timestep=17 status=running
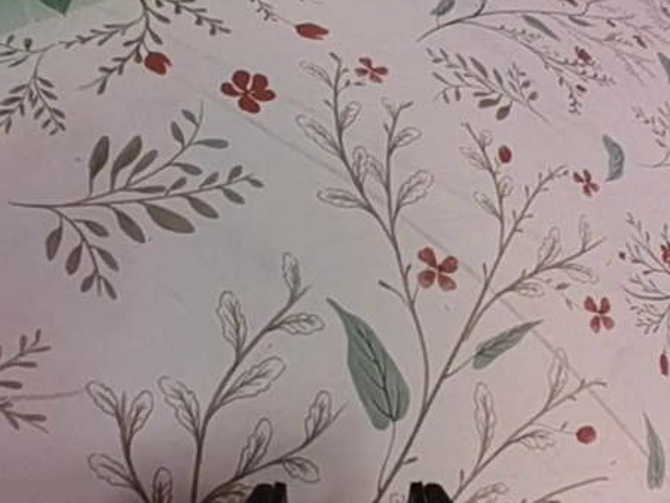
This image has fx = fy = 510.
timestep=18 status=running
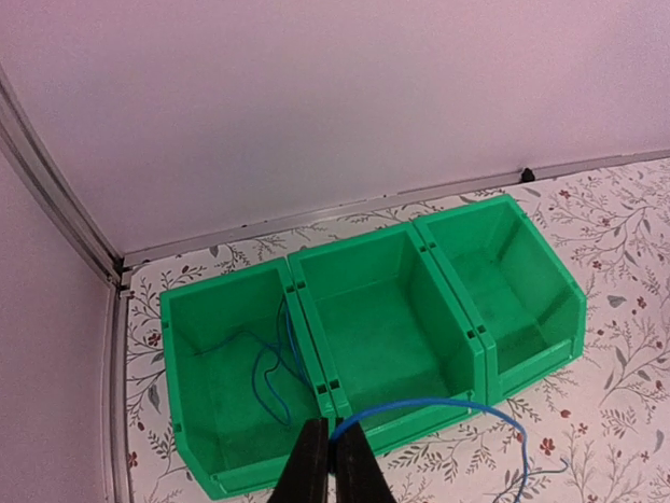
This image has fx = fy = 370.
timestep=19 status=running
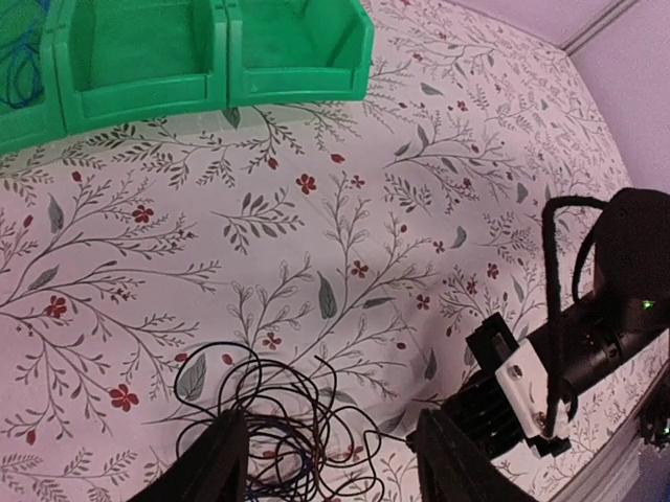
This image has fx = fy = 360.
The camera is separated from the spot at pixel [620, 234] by 131 mm.
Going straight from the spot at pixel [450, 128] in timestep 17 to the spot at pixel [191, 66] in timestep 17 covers 89 mm.
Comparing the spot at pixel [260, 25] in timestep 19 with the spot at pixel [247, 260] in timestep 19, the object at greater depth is the spot at pixel [260, 25] in timestep 19.
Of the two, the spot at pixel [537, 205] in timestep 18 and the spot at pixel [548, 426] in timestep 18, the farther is the spot at pixel [537, 205] in timestep 18.
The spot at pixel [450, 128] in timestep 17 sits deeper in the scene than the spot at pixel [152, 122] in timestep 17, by 32 mm.
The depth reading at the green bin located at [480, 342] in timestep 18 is 264 mm.
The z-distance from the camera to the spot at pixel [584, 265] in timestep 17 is 160 mm.
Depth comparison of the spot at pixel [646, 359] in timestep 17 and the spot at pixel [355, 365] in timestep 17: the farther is the spot at pixel [646, 359] in timestep 17.
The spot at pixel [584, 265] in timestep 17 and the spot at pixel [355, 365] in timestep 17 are 92 mm apart.
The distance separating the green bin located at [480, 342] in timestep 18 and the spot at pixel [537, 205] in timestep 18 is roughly 286 mm.
